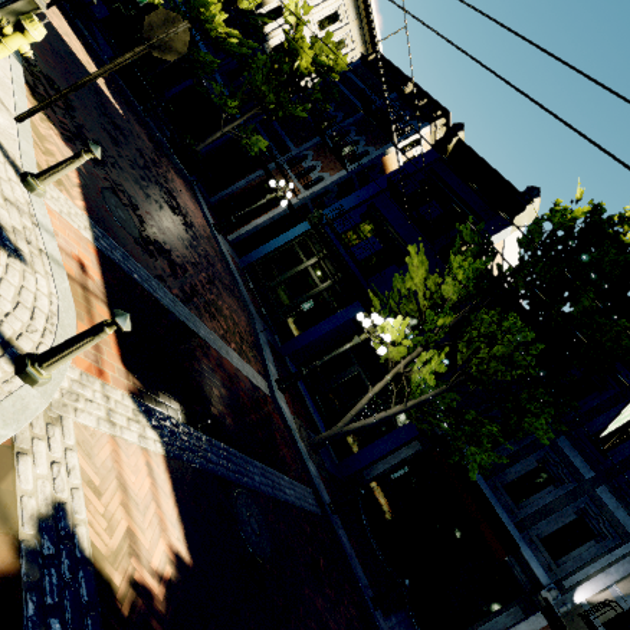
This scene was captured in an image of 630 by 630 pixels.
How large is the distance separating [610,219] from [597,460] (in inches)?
282

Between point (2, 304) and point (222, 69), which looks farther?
point (222, 69)

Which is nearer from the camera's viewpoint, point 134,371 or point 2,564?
point 2,564

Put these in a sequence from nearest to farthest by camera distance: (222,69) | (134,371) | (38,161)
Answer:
(134,371) → (38,161) → (222,69)

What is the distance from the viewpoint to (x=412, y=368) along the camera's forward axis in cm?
1157

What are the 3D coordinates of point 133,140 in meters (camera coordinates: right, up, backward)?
(-5.25, 5.06, -13.41)

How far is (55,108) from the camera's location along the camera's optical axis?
26.7 feet

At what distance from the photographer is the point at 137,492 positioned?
4.21 m

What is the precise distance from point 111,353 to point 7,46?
3733 mm

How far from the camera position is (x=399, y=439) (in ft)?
48.3

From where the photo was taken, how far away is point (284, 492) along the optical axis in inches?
330

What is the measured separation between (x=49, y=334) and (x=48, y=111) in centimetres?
535

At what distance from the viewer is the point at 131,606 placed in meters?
3.39

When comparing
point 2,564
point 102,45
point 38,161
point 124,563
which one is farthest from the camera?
point 102,45

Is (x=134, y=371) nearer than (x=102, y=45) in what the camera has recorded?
Yes

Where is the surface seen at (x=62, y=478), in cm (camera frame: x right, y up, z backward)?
(-183, -119, -343)

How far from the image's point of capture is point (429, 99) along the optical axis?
2219 centimetres

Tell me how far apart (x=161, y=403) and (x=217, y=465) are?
1.23 metres

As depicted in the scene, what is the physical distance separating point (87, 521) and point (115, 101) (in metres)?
14.2

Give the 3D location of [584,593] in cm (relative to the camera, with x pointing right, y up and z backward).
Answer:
(703, -724, -1186)

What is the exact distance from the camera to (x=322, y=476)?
1177 centimetres

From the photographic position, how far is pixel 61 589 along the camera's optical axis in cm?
290

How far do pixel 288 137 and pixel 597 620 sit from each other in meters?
23.0
